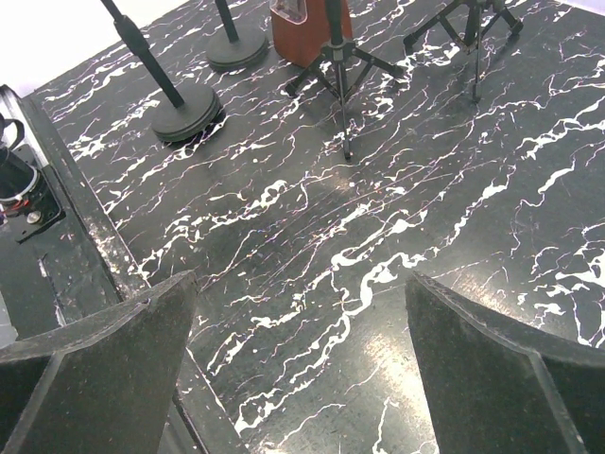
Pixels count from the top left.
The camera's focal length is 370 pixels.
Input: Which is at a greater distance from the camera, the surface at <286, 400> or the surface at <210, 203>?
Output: The surface at <210, 203>
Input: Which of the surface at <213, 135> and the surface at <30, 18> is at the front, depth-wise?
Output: The surface at <213, 135>
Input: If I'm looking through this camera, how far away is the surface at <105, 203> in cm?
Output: 50.4 centimeters
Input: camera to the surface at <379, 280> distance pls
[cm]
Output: 37.7 centimeters
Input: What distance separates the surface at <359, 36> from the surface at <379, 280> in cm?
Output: 42.3 centimeters
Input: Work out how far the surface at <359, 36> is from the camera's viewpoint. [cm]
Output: 59.3 centimeters
